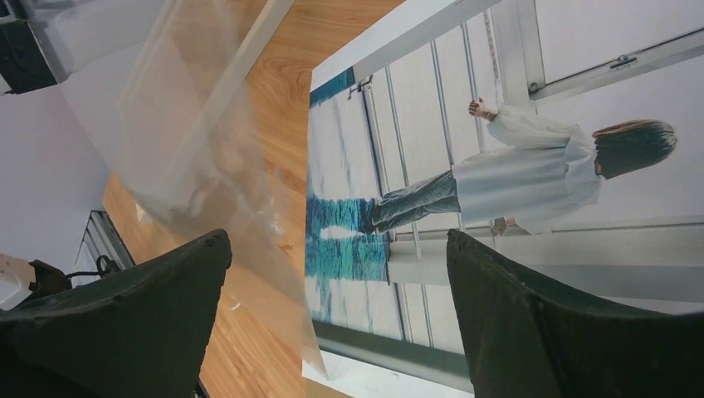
Of the point at (323,143) and the point at (204,254), the one with the larger depth is the point at (323,143).
Measured from the camera, the point at (535,145) is 187 millimetres away.
In the real scene, the point at (326,189) and the point at (535,145) are separated by 181 millimetres, point to point.
